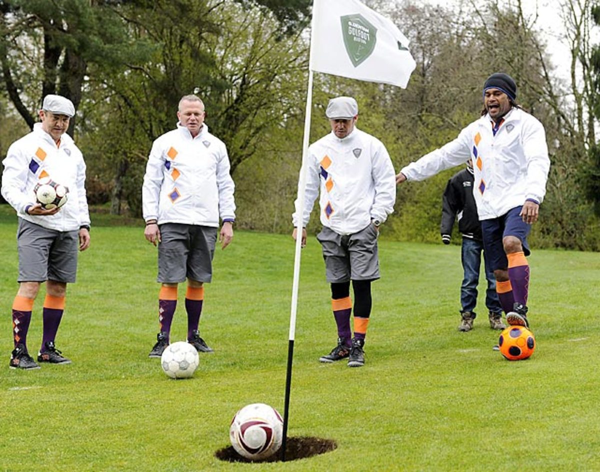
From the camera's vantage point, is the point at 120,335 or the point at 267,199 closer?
the point at 120,335

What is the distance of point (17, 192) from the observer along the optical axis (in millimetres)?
7496

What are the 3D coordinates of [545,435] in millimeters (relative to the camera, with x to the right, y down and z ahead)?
(1221, 993, 4375)

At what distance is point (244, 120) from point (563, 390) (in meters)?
32.7

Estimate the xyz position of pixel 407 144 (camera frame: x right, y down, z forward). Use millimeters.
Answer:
(4804, -4091, 39250)

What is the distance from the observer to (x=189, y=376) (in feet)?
22.6

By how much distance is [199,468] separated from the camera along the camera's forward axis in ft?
14.1

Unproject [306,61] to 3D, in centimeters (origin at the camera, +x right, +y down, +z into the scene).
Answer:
(28, -717, 3622)

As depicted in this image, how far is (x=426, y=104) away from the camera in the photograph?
40375 millimetres

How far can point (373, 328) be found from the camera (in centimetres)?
1037

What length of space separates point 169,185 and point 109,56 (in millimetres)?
17876

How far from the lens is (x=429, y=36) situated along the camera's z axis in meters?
39.8

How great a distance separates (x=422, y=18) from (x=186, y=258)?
3299 cm

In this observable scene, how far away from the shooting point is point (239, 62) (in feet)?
120

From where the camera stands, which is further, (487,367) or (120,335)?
(120,335)

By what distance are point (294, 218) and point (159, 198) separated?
1.52 m

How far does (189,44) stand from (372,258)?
2738 centimetres

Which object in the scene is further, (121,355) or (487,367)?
(121,355)

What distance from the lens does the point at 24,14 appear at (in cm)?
2652

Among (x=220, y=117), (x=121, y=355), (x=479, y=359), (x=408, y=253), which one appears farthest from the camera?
(x=220, y=117)

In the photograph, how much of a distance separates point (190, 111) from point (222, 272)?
12399 millimetres

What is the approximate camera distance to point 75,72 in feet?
96.2

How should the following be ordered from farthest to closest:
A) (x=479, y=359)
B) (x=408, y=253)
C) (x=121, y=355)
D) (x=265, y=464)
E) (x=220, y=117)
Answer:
(x=220, y=117)
(x=408, y=253)
(x=121, y=355)
(x=479, y=359)
(x=265, y=464)
